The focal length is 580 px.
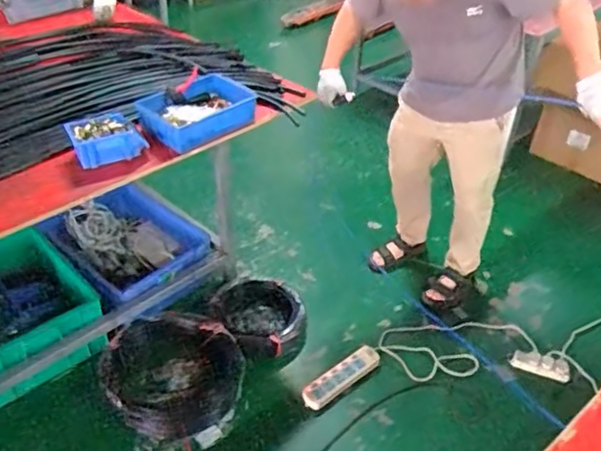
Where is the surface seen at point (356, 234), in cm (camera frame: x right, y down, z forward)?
(22.8, 3.9, 238.7)

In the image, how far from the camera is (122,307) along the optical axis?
1.892m

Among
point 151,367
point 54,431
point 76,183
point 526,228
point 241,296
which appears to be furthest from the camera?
point 526,228

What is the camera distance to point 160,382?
1.773m

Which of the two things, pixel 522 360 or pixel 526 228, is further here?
pixel 526 228

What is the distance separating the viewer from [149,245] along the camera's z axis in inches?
85.71

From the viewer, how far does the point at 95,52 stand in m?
1.955

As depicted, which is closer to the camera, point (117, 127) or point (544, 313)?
point (117, 127)

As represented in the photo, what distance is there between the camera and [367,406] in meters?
1.778

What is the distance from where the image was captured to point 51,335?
1.747 meters

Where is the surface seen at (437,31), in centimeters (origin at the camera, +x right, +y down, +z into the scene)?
(37.5, -52.9, 159.0)

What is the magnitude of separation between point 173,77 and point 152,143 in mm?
316

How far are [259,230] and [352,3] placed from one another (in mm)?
960

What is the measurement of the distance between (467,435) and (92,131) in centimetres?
134.6

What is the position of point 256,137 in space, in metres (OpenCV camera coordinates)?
(-0.205, -0.411, 2.703)

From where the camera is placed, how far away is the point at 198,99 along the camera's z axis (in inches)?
66.59

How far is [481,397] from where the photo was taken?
1796mm

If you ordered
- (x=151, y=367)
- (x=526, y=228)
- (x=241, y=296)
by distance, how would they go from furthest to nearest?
(x=526, y=228) > (x=241, y=296) > (x=151, y=367)

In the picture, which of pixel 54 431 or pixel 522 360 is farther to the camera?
pixel 522 360

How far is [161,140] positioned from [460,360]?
1172mm

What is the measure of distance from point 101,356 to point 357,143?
1539 mm

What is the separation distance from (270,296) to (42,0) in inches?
57.94

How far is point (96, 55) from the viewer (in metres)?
1.915
